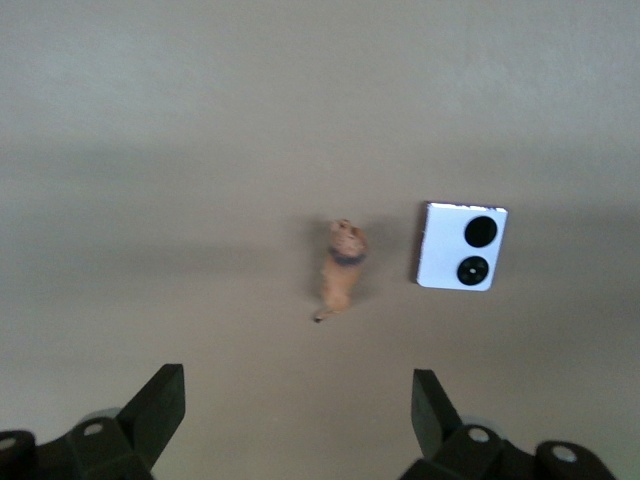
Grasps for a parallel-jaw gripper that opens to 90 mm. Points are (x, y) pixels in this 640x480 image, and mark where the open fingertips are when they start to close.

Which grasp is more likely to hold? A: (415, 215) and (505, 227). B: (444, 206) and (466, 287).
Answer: A

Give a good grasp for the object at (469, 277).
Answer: [[410, 242], [501, 248]]

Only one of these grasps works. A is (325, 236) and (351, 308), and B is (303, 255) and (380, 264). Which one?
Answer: B

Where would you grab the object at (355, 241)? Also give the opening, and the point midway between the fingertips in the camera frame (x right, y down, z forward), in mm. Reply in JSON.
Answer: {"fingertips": [[313, 260], [369, 268]], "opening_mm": 51, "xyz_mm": [16, 18, 348]}

